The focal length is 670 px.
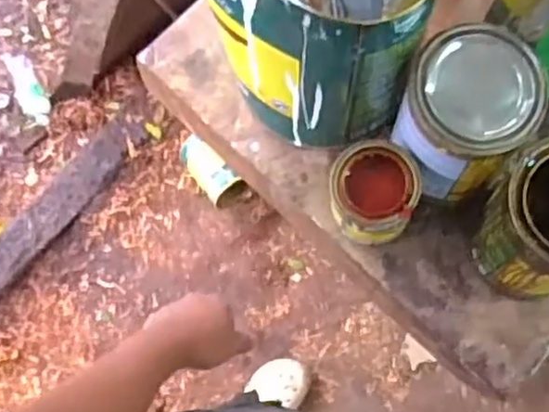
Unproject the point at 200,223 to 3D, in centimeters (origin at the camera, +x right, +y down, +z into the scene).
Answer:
(-14.3, 3.8, 137.1)

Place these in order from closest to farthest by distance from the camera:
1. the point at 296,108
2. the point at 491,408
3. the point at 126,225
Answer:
the point at 296,108 → the point at 491,408 → the point at 126,225

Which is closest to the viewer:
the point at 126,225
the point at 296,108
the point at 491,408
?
the point at 296,108

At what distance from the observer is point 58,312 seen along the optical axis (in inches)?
53.68

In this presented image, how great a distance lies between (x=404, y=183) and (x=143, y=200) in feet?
3.04

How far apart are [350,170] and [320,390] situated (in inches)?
32.83

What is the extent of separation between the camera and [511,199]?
48.7 centimetres

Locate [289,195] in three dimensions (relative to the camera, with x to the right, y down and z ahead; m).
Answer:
(0.016, -0.008, 0.627)

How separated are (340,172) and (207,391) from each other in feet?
2.87

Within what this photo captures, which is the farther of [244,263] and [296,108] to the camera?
[244,263]

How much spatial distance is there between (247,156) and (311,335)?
730mm

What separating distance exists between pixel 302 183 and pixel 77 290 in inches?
34.34

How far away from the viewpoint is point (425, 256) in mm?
605

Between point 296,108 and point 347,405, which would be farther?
point 347,405

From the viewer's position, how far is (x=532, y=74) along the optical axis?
50.5 cm

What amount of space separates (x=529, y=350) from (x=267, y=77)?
1.068 feet

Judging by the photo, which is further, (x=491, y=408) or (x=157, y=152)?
(x=157, y=152)

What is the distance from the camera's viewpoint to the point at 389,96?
1.942 ft

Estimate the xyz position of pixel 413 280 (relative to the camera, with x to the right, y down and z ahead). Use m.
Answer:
(0.127, 0.068, 0.598)

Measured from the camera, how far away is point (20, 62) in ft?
5.12

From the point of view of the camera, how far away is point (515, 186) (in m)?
0.48

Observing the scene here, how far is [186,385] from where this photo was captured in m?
1.32

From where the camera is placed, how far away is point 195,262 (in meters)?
1.35
